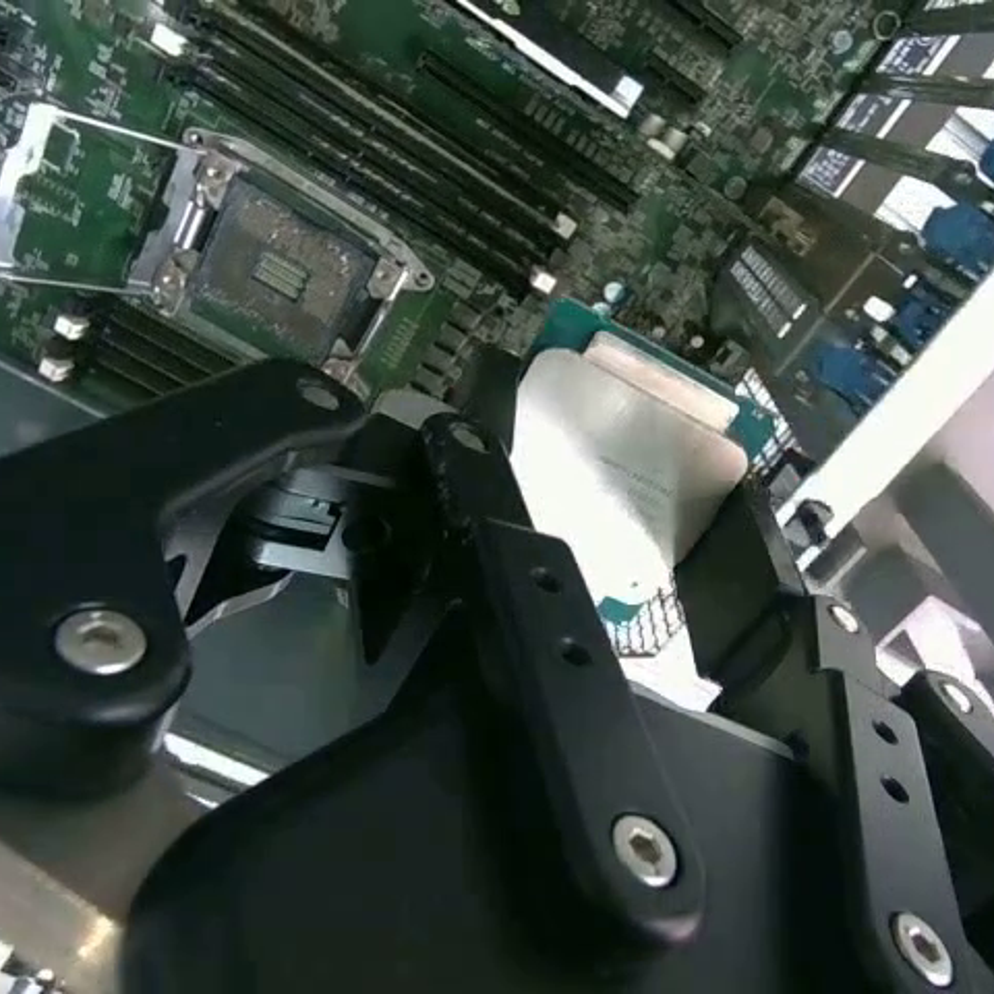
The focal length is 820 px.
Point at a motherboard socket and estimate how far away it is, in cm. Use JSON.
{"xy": [282, 272], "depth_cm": 32.0}
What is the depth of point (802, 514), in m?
0.199
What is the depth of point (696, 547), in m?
0.148
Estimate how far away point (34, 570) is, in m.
0.064
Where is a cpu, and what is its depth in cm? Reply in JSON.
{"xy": [624, 466], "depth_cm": 14.1}
